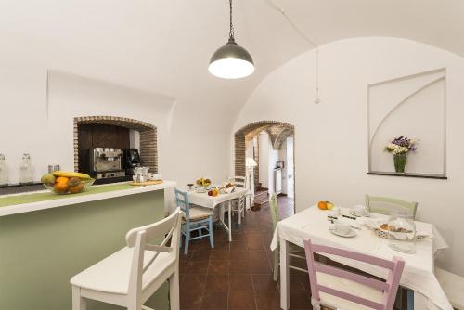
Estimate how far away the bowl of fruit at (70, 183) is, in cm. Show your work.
Opposite edges: (41, 180), (94, 180)
Real size: about 32.5 cm
Size in the image = 94 - 41 = 53 px
Focal length: about 210 px
Distance from the camera = focal length * real size / size in the image = 210 * 32.5 / 53 = 128.8 cm
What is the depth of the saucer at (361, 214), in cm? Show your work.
Opposite edges: (350, 213), (369, 213)
Real size: about 19.4 cm
Size in the image = 369 - 350 = 19 px
Distance from the camera = focal length * real size / size in the image = 210 * 19.4 / 19 = 214.4 cm
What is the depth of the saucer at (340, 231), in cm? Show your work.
Opposite edges: (328, 230), (356, 232)
Real size: about 21.6 cm
Size in the image = sqrt((356 - 328)^2 + (232 - 230)^2) = 28 px
Distance from the camera = focal length * real size / size in the image = 210 * 21.6 / 28 = 162.0 cm
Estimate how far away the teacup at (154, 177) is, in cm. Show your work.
Opposite edges: (147, 176), (161, 176)
Real size: about 12.8 cm
Size in the image = 161 - 147 = 14 px
Distance from the camera = focal length * real size / size in the image = 210 * 12.8 / 14 = 192.0 cm
